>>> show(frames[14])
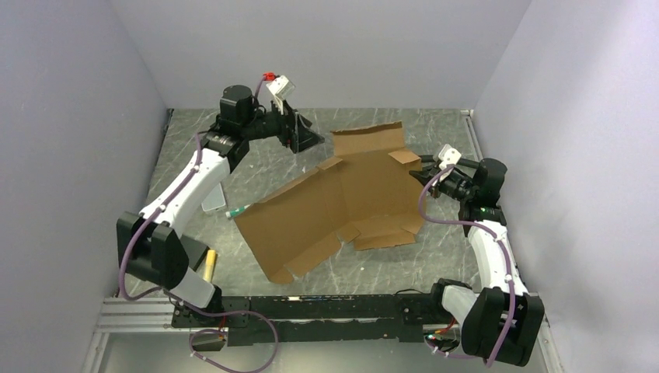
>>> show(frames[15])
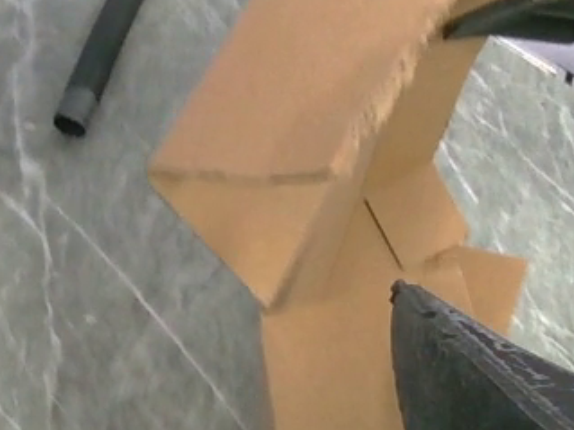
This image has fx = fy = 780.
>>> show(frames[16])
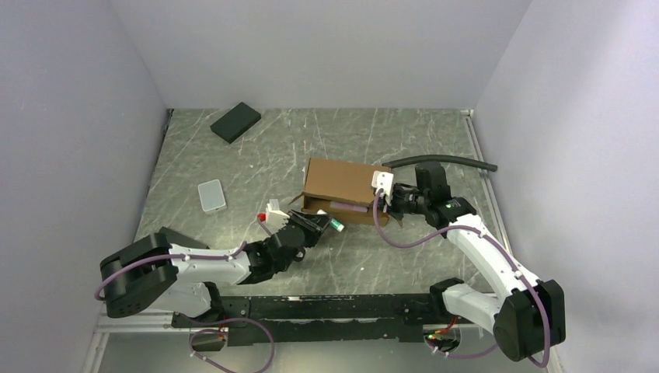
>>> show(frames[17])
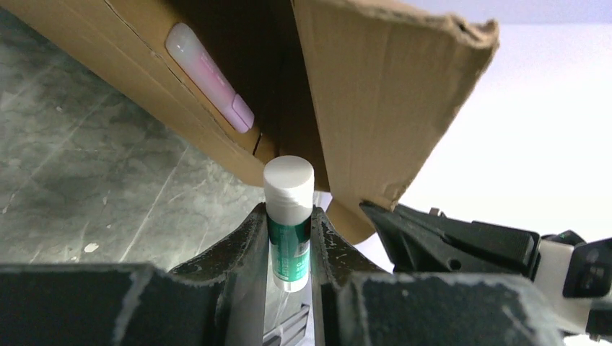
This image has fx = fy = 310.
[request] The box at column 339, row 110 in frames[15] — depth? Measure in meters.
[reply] Approximately 0.234 m
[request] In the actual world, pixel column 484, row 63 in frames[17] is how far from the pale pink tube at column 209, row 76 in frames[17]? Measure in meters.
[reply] Approximately 0.204 m
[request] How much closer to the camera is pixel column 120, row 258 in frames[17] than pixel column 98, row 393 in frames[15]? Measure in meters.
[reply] 0.232 m
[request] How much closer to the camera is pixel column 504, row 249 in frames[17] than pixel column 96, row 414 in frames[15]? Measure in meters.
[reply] 0.206 m
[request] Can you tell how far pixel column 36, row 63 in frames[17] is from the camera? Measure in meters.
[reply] Approximately 0.145 m
